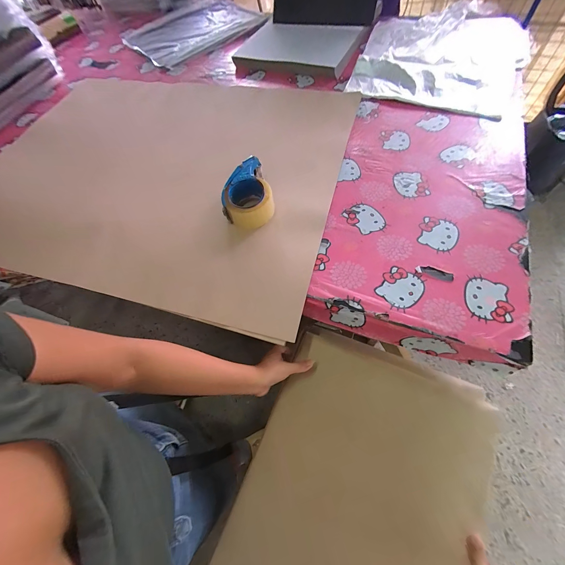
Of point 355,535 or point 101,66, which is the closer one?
point 355,535

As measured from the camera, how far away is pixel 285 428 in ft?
2.160

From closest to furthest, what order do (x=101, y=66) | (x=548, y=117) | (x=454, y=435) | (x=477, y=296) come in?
(x=477, y=296) → (x=454, y=435) → (x=101, y=66) → (x=548, y=117)

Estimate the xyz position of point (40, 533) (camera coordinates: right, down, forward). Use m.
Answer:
(-0.144, 0.150, 0.153)

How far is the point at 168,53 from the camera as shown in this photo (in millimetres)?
1083

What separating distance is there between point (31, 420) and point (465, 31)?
4.378 feet

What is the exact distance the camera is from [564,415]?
105.7 cm

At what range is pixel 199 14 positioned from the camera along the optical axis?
1135 mm

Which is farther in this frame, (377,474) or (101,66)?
(101,66)

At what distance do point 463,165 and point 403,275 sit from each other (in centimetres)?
34.5

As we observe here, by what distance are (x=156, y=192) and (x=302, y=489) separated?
3.775ft

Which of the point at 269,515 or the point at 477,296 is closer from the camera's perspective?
the point at 477,296

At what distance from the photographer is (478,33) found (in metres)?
0.813

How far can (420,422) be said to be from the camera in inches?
22.57

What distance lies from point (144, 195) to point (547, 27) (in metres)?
2.091

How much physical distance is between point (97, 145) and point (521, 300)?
4.188 feet

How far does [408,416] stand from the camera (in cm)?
59.5

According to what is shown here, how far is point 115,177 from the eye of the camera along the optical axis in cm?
101.0

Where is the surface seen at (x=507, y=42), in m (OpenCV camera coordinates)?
(0.683, -0.729, 0.776)

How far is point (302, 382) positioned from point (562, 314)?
4.703 feet

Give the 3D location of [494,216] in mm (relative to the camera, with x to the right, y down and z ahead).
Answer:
(432, -134, 521)

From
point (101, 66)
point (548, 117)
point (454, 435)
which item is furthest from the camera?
point (548, 117)

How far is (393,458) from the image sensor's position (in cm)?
55.9
